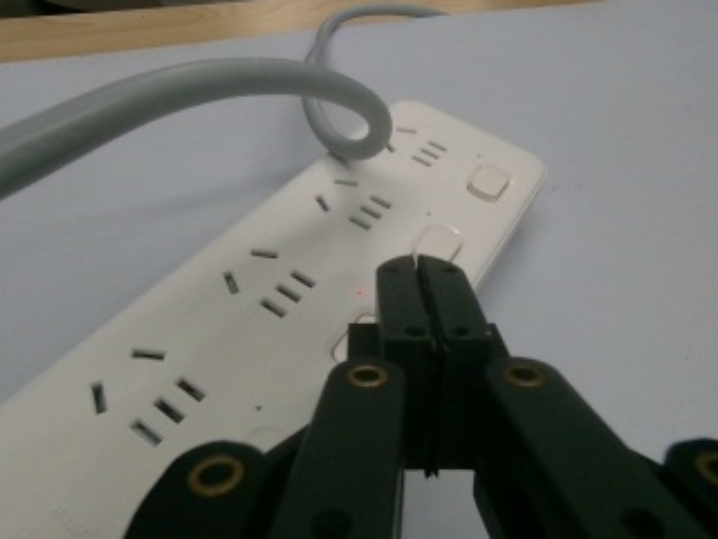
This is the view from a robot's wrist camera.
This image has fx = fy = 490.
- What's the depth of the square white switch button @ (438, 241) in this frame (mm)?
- 153 millimeters
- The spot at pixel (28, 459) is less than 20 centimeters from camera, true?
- yep
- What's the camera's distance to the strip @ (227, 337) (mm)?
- 122 millimeters
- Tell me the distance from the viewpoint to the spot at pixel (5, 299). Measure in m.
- 0.155 meters
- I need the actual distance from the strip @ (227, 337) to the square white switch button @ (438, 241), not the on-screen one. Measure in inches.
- 2.8 inches
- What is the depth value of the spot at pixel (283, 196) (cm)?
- 15.9 centimeters
